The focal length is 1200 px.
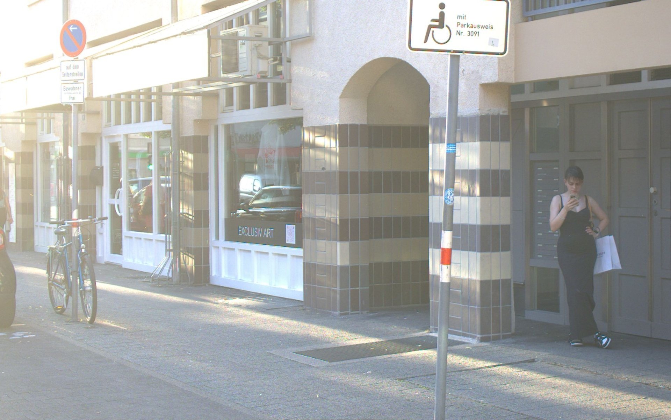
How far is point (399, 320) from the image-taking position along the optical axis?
12695 mm

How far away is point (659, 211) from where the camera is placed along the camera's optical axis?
10730 millimetres

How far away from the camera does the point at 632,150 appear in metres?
11.0

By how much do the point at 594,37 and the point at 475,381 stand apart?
9.46ft

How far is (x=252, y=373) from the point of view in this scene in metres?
9.83

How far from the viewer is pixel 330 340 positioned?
11.4 metres

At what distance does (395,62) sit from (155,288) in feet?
20.3

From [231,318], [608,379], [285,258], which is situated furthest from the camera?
[285,258]

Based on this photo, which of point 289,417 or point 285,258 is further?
point 285,258

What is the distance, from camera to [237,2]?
15286mm

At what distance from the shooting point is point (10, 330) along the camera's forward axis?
12.4 meters

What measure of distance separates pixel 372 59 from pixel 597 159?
2.52m

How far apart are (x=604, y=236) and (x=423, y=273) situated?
132 inches

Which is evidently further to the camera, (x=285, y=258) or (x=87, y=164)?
(x=87, y=164)

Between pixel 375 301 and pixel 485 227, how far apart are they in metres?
2.58

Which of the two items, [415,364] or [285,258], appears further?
[285,258]

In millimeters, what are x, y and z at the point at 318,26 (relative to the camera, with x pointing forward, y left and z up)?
(13154, 158, 1951)

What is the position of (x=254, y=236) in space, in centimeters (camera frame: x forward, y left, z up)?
(1534, 101, -39)

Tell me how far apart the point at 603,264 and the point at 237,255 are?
6.73 meters

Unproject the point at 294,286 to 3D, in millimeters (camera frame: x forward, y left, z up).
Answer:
(14521, 475, -966)

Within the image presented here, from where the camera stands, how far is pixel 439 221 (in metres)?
13.6

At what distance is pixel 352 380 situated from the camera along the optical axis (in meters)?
9.32

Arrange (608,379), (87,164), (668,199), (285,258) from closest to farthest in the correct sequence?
(608,379) → (668,199) → (285,258) → (87,164)
